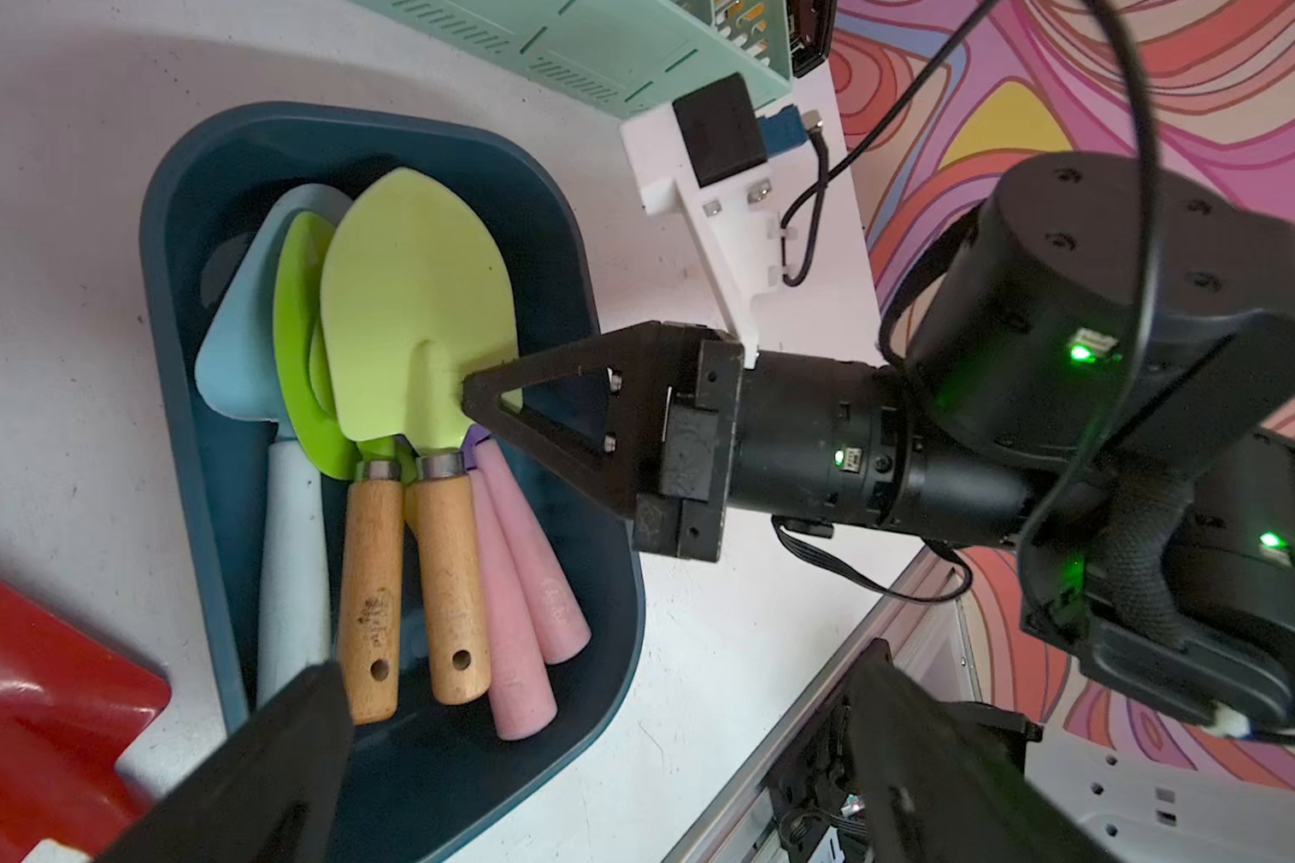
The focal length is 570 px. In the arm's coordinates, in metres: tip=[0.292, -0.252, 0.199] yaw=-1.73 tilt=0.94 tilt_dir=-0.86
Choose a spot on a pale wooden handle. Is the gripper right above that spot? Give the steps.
Pale wooden handle: pixel (373, 555)
Spot straight below the gripper: (315, 589)
Error right in the picture ≈ 0.016 m
Error up in the picture ≈ 0.012 m
Picture right, in the arm's axes = (cos(yaw), sin(yaw)) = (cos(-1.73), sin(-1.73)) = (-0.159, -0.987)
Picture up, in the arm's axes = (-sin(yaw), cos(yaw)) = (0.987, -0.159)
Move = error right × picture right + error up × picture up = 0.016 × (-0.159, -0.987) + 0.012 × (0.987, -0.159) = (0.009, -0.018) m
Goal = tip + move = (0.292, -0.252) + (0.009, -0.018) = (0.301, -0.270) m
Distance to move = √(0.009² + (-0.018)²) = 0.02012 m
Lined up (within 0.02 m)? 0.02012 ≥ 0.02, so no
